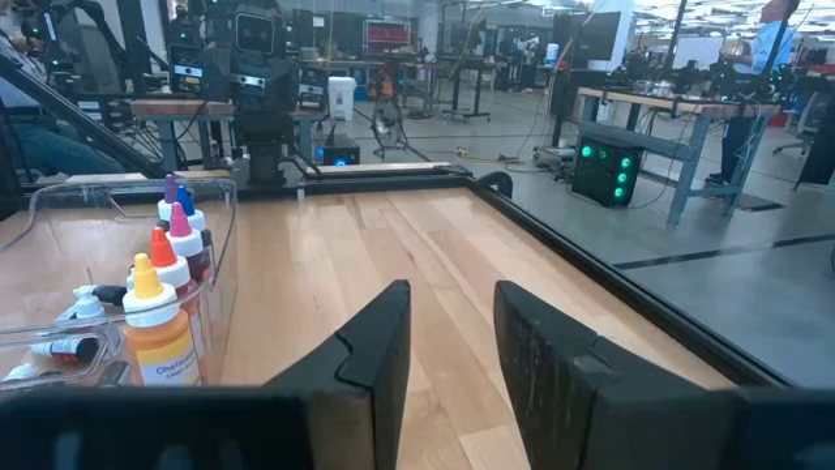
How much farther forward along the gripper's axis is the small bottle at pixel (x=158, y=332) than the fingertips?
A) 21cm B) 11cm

B)

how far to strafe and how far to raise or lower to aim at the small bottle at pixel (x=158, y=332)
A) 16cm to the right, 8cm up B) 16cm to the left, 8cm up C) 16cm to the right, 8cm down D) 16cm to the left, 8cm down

D)

